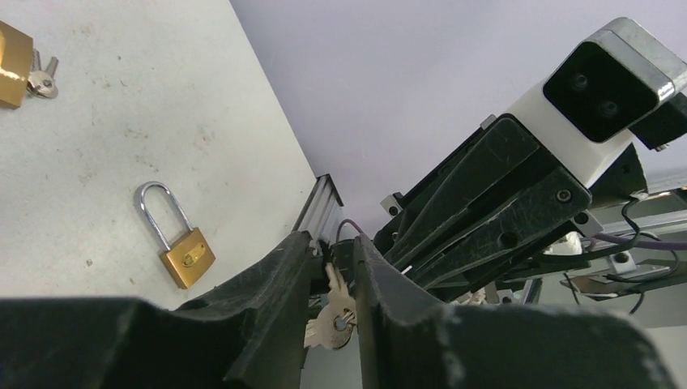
Next, the distance between pixel (420,20) and pixel (364,244). Measure in inches.
~24.6 in
Distance from pixel (440,198) to pixel (293,51) in inches?
~24.3 in
What is the distance between the camera and pixel (420,20) in inches?
~24.9 in
What depth would a depth sensor at the camera report for pixel (440,198) in inches?
~6.8 in
Tell me the distance between the camera and pixel (668,263). Measure in inches.
~26.1 in
What's the camera depth reading for pixel (246,300) in inches?
~3.0 in
